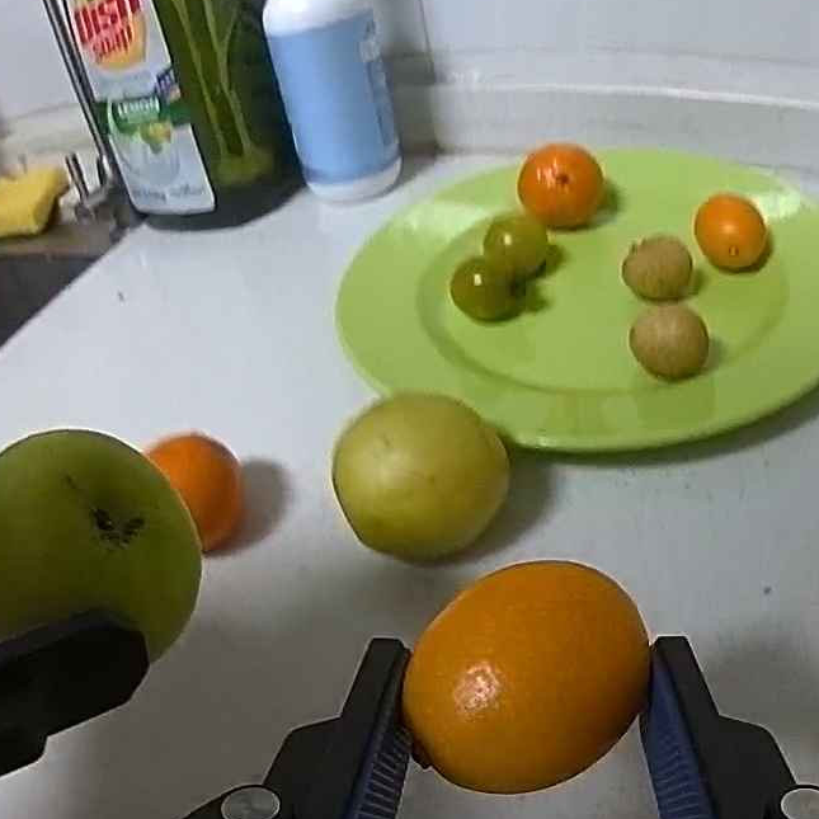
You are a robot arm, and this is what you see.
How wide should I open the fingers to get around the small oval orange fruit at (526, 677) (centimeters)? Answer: 3.7
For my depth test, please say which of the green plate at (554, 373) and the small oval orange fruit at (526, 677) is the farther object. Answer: green plate
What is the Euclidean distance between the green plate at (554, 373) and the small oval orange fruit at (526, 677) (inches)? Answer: 8.0
